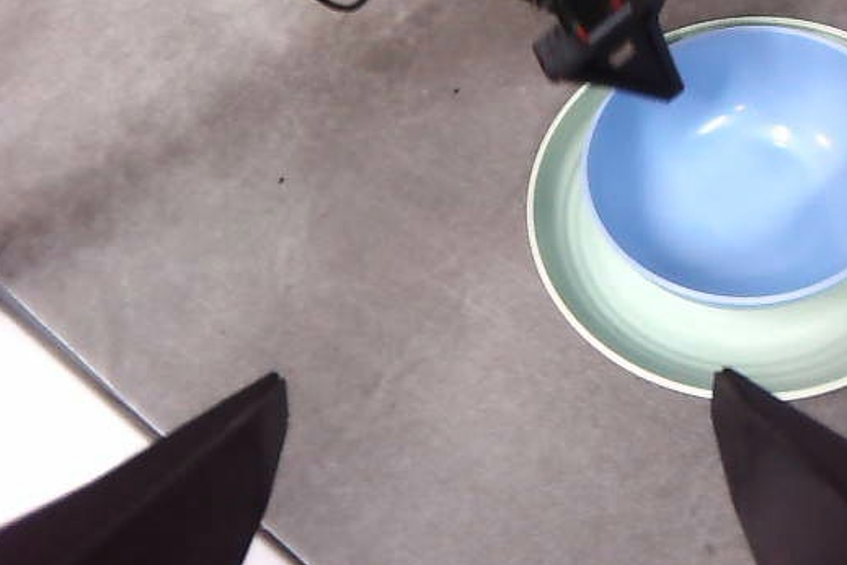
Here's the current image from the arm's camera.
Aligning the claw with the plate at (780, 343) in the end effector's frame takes 0.126 metres to the right and 0.100 metres down.
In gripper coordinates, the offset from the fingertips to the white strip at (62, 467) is 0.242 metres to the left, 0.205 metres down and 0.228 metres forward.
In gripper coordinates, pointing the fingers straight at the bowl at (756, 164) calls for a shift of 0.131 metres to the right and 0.038 metres down.
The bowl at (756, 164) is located 0.290 metres from the end effector's fingertips.
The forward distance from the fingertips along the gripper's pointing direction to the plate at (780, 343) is 0.184 metres.
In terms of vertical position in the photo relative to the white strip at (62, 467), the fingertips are further up.
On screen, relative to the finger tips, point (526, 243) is higher.
